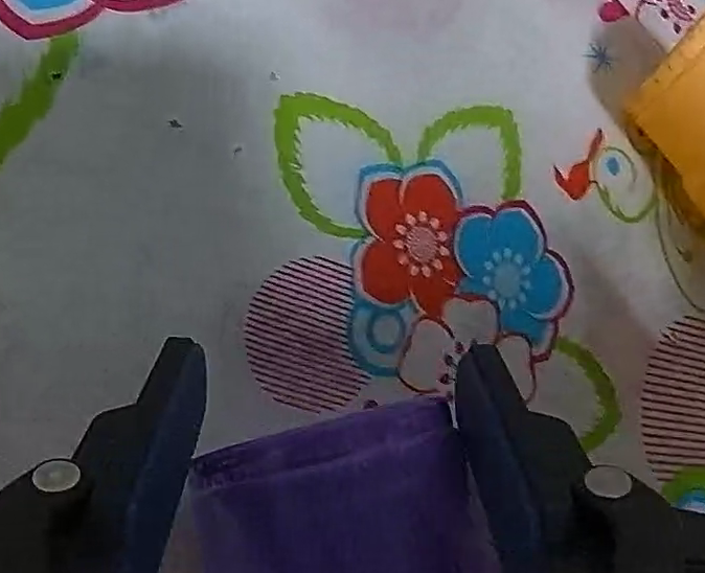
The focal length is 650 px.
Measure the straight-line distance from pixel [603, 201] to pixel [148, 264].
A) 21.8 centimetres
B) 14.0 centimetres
B
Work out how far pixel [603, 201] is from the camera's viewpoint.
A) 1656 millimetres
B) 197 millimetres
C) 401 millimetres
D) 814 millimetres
B
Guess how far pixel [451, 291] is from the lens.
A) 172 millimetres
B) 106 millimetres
A
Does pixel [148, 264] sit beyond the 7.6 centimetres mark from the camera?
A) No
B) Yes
B
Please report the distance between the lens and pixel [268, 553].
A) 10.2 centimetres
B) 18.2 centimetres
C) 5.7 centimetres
A
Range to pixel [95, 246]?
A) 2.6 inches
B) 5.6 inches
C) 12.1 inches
B
